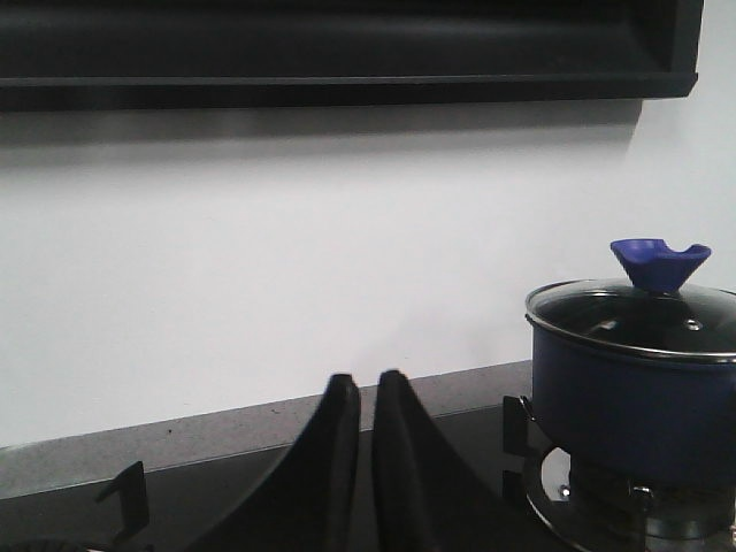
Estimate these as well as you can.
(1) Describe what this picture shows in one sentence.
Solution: A dark blue pot with a glass lid and a blue knob sits on a black stove in front of a white wall, with a dark hood above.
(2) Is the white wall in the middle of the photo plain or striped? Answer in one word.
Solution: Plain
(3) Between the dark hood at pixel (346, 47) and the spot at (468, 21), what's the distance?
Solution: 129 millimetres.
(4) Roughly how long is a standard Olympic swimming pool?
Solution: 50 metres
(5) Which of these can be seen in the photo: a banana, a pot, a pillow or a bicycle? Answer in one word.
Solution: Pot
